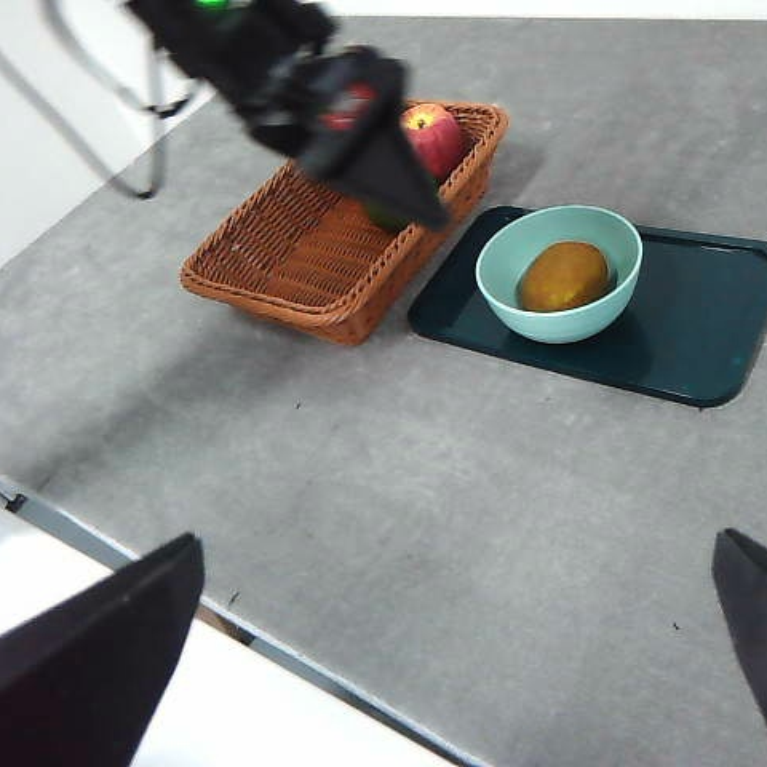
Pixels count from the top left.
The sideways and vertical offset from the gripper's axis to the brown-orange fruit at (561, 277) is 2.9in to the right and 1.8in down.
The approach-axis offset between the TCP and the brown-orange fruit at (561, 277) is 16.0in.
